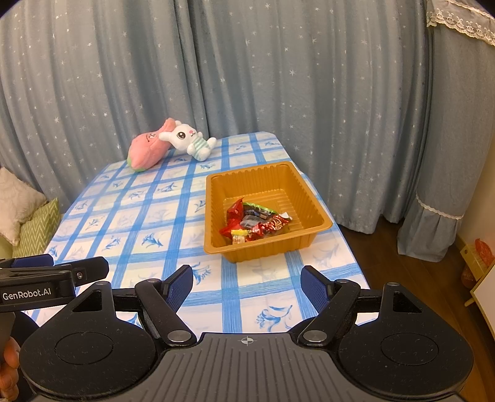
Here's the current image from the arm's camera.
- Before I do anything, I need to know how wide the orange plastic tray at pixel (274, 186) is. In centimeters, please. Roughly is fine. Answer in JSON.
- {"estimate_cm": 21}
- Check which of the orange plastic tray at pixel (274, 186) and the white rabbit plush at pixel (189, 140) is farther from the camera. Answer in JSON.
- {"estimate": "white rabbit plush"}
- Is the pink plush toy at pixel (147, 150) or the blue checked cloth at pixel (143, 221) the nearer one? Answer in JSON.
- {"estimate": "blue checked cloth"}
